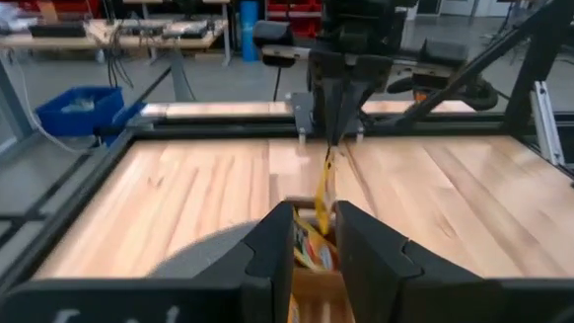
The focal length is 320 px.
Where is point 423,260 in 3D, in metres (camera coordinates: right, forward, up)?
(0.028, 0.065, -0.020)

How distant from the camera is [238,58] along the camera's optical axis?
4.111 m

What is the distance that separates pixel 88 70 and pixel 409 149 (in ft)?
12.176

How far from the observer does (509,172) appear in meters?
0.508

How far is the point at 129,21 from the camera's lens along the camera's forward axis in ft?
6.492

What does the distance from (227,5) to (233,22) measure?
296mm

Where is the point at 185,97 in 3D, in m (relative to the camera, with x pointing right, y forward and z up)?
(-0.625, 1.967, 0.396)

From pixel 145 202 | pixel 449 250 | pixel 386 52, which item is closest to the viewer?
pixel 386 52

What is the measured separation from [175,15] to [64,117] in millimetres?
1623

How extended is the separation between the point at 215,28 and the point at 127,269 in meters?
1.809

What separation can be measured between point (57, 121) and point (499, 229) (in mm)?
2679

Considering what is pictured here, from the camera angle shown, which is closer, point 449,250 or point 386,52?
point 386,52

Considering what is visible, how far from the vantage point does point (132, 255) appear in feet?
1.174

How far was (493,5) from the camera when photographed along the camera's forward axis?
4.563 meters

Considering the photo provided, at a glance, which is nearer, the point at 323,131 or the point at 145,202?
the point at 145,202

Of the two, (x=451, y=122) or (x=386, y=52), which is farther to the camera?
(x=451, y=122)

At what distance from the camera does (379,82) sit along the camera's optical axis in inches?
11.15

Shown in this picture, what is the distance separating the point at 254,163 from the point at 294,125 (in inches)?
5.14

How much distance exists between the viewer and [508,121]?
610 millimetres

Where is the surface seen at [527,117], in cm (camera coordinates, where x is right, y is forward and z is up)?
(44.7, 58.9, 8.3)

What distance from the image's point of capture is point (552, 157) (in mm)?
533

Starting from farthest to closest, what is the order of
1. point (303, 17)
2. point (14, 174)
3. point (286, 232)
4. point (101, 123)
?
point (303, 17), point (101, 123), point (14, 174), point (286, 232)

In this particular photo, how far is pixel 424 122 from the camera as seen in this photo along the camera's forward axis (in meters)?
0.620
